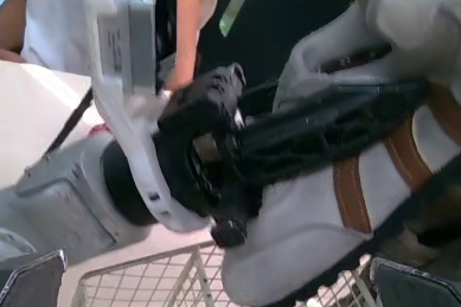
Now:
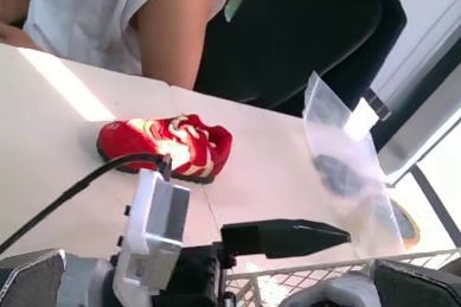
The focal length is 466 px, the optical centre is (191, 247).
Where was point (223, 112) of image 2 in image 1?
hidden
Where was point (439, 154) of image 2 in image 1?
hidden
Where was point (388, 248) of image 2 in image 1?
hidden
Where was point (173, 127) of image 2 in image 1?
hidden
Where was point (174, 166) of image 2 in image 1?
hidden
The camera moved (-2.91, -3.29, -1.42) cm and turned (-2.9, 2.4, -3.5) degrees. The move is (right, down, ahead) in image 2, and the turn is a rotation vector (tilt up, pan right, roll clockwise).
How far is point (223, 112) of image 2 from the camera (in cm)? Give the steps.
Same point in image 1: hidden, so can't triangulate
Depth by eye ≈ 74.1 cm
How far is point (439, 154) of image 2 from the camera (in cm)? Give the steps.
Same point in image 1: hidden, so can't triangulate
Depth by eye ≈ 125.6 cm
